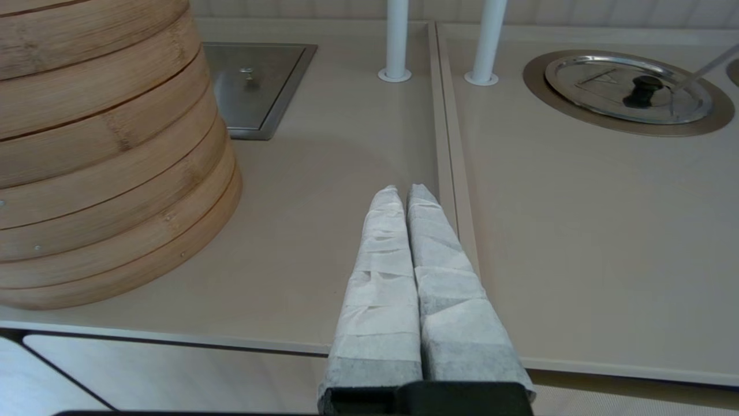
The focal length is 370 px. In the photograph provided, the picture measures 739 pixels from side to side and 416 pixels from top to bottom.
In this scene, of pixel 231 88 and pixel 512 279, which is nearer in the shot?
pixel 512 279

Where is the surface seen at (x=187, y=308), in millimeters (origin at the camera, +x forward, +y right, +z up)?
(317, -158, -85)

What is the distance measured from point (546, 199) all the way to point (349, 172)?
0.715 ft

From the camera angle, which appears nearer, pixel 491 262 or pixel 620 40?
pixel 491 262

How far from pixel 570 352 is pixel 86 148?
1.236 feet

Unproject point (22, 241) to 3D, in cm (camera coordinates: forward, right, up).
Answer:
(25.8, -24.5, -2.3)

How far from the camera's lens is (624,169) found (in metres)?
0.419

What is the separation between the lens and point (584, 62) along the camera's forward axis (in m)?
0.601

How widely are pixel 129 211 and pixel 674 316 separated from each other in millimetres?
444

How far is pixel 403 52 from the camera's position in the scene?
0.577m

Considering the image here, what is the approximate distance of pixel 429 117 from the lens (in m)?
0.512

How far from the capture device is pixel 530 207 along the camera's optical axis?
386mm

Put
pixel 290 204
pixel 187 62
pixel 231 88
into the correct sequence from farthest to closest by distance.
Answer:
pixel 231 88, pixel 290 204, pixel 187 62

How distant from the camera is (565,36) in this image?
66.9 centimetres

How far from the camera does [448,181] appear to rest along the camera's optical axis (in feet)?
1.318

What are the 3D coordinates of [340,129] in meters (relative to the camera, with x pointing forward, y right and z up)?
(0.496, -0.041, 0.106)

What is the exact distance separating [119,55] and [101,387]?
1.085 feet

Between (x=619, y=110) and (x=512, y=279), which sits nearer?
(x=512, y=279)

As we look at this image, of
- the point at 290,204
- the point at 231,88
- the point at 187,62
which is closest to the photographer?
the point at 187,62

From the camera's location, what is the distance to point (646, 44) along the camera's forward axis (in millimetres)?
652

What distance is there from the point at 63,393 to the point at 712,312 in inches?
24.08

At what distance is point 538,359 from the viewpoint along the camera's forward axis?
0.920 feet

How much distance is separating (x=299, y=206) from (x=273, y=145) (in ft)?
0.395
